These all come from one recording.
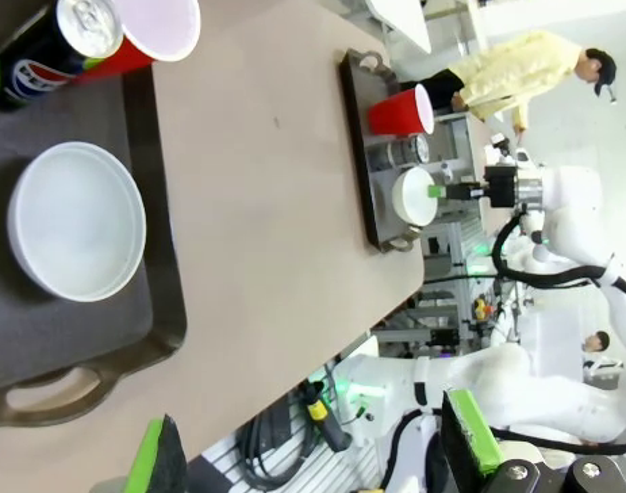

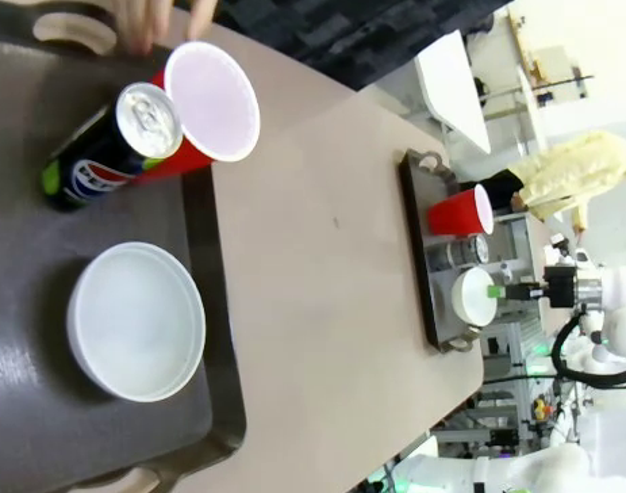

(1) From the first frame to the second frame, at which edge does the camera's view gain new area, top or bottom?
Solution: Top.
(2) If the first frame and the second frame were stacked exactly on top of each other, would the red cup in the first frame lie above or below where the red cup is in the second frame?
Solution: Above.
